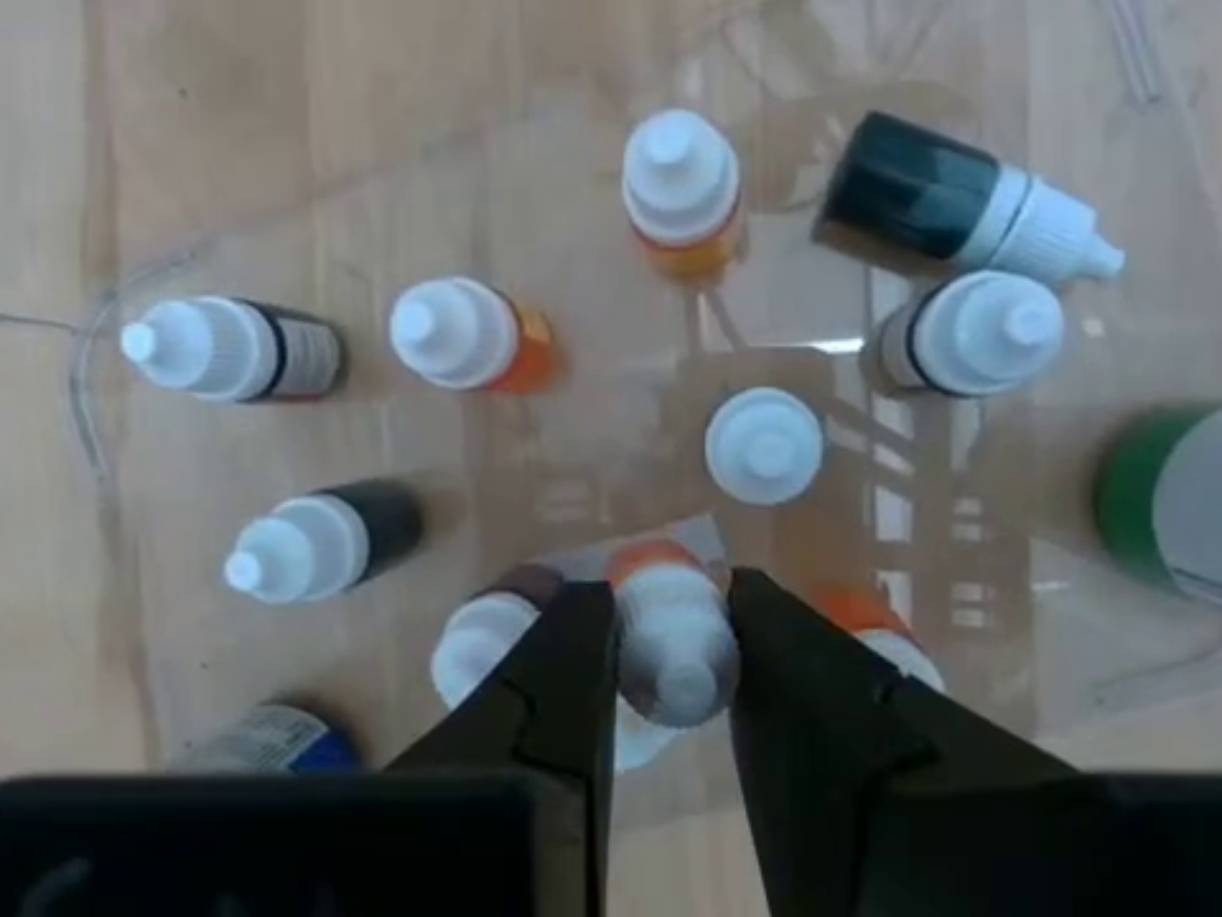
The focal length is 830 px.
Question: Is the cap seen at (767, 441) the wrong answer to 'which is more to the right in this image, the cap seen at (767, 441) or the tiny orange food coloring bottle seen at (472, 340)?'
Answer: No.

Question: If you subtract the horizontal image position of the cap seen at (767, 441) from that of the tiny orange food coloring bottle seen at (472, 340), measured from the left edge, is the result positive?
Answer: No.

